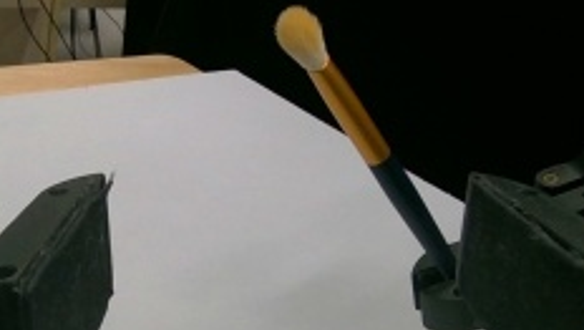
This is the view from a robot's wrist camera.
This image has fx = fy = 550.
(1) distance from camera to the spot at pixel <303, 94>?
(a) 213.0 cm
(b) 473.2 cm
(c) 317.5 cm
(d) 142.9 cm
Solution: (d)
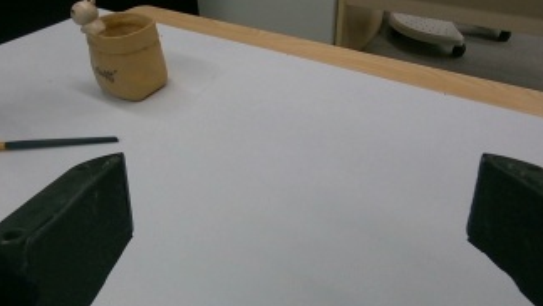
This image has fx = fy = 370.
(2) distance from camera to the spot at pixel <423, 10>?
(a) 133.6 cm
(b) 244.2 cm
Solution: (a)
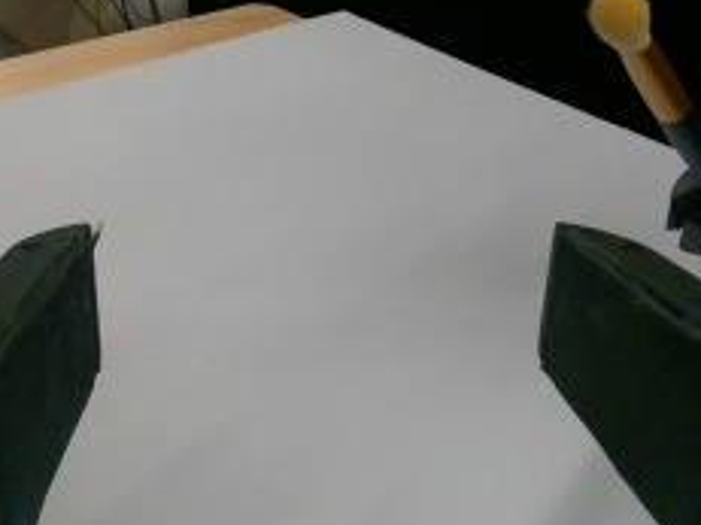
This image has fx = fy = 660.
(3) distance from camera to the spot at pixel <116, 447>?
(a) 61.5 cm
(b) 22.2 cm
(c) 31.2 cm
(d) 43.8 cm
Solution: (b)
